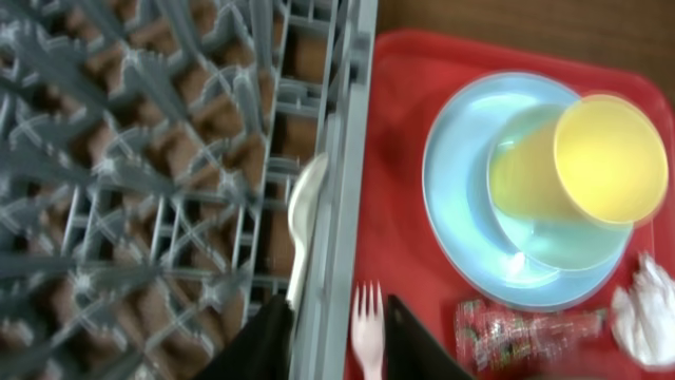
> quick check: the pale blue plate at column 533, row 286 left or right of the tool tip
right
> Work out how far left or right the white tissue is from the claw. Report lengths in cm. Roughly is fine.
right: 23
> Compute the distance along the gripper's forward axis from the finger tips to the white tissue. Report lengths in cm. Roughly is fine. Number only.
12
> What forward advance puts the fingertips level with the pale blue plate at column 533, row 286 in cm? Roughly is fine. Number only.
14
